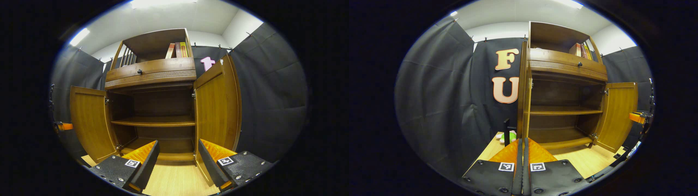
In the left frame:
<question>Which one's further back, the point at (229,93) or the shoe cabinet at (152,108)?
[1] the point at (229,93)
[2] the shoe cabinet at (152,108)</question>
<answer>2</answer>
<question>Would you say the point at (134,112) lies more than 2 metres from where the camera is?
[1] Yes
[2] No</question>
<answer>2</answer>
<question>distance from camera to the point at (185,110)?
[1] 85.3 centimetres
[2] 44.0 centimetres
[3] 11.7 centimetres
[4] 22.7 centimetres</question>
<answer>1</answer>
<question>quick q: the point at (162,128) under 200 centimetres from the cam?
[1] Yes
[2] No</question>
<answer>1</answer>
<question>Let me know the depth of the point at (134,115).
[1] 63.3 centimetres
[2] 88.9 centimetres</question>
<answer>2</answer>
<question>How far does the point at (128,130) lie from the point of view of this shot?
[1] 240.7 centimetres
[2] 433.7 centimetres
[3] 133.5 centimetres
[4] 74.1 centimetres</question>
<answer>4</answer>
